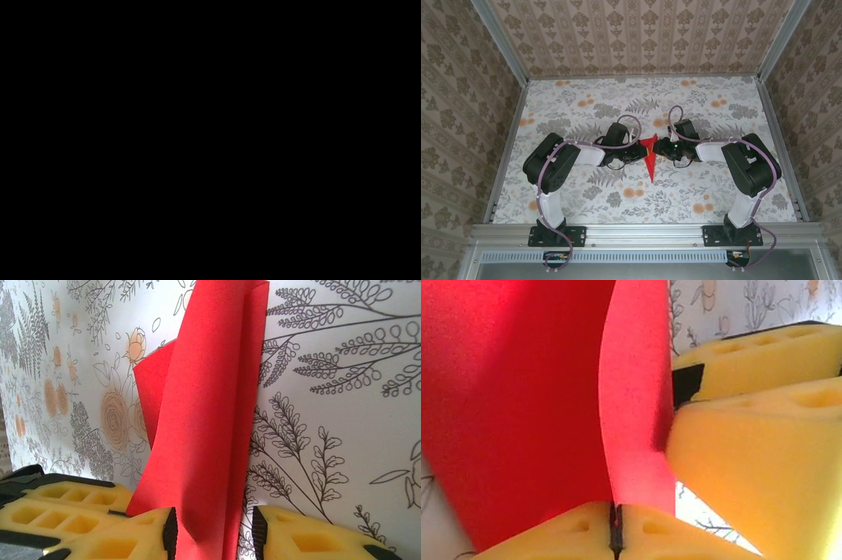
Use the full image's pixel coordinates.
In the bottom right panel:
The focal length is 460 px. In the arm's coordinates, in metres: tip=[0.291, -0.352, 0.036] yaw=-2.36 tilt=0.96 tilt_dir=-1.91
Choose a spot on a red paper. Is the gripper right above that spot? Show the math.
Red paper: pixel (497, 299)
Going straight down, the gripper lands at: (546, 503)
Gap right in the image ≈ -0.017 m
Gap up in the image ≈ 0.047 m
Image right, in the arm's axes = (cos(yaw), sin(yaw)) = (cos(-2.36), sin(-2.36)) = (-0.710, -0.704)
Image up, in the arm's axes = (-sin(yaw), cos(yaw)) = (0.704, -0.710)
Move = gap right · image right + gap up · image up = -0.017 · (-0.710, -0.704) + 0.047 · (0.704, -0.710) = (0.045, -0.021) m
Target = tip + move = (0.291, -0.352) + (0.045, -0.021) = (0.336, -0.373) m
Length of the move = √(0.045² + (-0.021)²) = 0.050 m
Lined up (within 0.02 m)? 0.050 ≥ 0.02, so no
